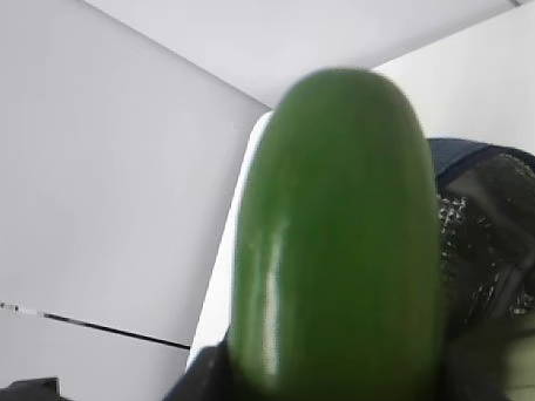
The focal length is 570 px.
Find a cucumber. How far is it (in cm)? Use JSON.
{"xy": [338, 325], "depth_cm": 9.4}
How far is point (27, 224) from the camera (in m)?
0.662
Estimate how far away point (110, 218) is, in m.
0.717
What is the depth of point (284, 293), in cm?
9.5
